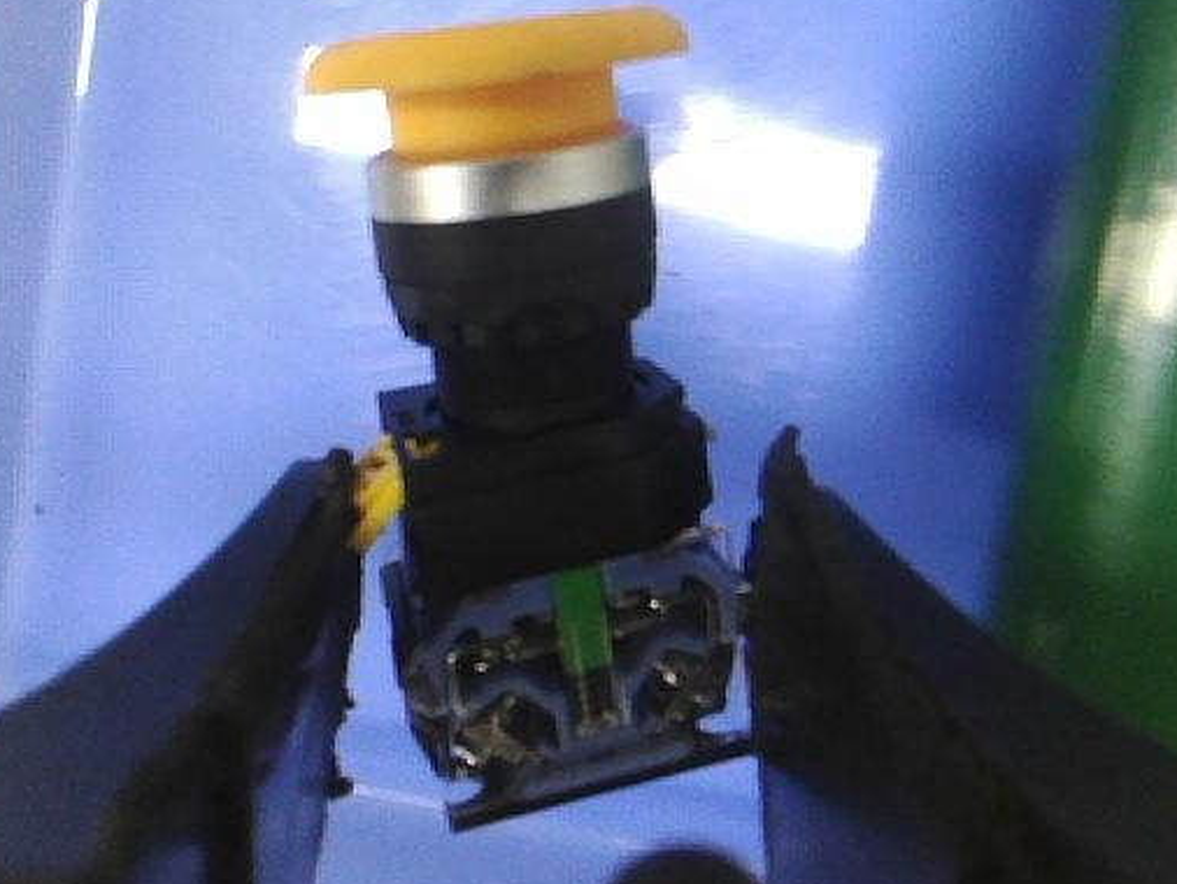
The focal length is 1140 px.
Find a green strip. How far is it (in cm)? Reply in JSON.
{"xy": [580, 585], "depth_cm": 12.1}
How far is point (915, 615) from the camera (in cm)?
9.0
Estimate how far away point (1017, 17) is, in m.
0.194
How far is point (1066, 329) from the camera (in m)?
0.164
